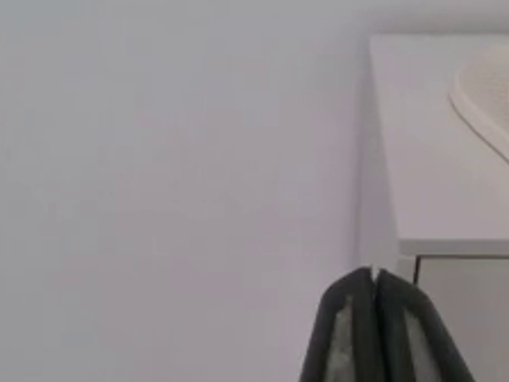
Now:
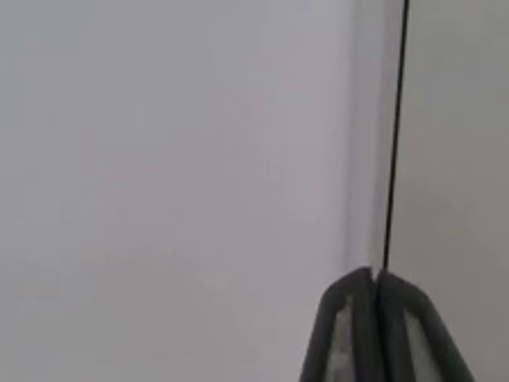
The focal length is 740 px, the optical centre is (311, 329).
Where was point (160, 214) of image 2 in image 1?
out of view
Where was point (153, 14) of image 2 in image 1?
[160, 234]
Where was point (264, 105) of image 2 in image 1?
[267, 305]
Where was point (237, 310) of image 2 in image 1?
out of view
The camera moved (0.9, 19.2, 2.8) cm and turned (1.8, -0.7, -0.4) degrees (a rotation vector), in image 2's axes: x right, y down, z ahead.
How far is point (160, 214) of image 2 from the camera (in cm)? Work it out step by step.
In image 1: out of view, so can't triangulate
Depth ~ 70.1 cm
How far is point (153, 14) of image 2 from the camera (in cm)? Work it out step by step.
In image 1: (160, 234)
Lens distortion: small
Without the rotation = (160, 234) rotated by (-1.8, 0.7, 0.4) degrees = (170, 257)
Shift in y = 257 - 14 = 243 px
Pixels from centre = 257 - 329 = -72 px
Depth = (focal length * move down - pixels from centre * move ahead) / shift = (740 * 19.2 - (-72) * 2.8) / 243 = (14208 - (-201.6)) / 243 = 14409.6 / 243 = 59.3 cm
